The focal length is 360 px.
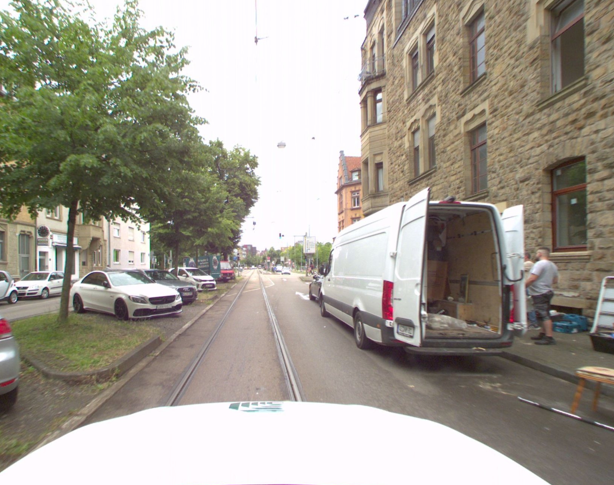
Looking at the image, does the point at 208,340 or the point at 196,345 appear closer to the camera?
the point at 196,345

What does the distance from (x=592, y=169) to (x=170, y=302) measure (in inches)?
397

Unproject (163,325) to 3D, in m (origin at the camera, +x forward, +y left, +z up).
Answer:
(8.84, 3.74, -2.10)

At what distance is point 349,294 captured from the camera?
7.73m

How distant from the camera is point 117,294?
379 inches

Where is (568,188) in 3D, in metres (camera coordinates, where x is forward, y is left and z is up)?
(9.06, -5.63, 1.14)

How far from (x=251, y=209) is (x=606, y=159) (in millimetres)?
32229

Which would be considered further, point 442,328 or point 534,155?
point 534,155

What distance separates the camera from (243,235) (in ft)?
109

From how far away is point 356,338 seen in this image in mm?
7144

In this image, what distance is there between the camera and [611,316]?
7.12 metres

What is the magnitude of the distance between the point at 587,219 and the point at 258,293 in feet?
49.4

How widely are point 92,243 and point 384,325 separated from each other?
32211mm

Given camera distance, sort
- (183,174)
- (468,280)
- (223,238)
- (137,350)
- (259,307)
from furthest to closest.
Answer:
1. (223,238)
2. (259,307)
3. (183,174)
4. (468,280)
5. (137,350)

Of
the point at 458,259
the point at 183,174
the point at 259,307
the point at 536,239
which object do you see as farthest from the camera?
the point at 259,307

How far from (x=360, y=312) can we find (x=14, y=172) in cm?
719

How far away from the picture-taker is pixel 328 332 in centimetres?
839

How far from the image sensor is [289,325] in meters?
9.39

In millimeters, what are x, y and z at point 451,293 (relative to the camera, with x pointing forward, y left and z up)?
(7565, -2736, -1000)

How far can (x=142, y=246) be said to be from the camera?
1792 inches

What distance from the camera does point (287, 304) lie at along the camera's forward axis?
14574mm

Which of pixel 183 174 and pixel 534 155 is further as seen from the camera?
pixel 534 155

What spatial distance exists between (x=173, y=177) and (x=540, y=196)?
855 centimetres
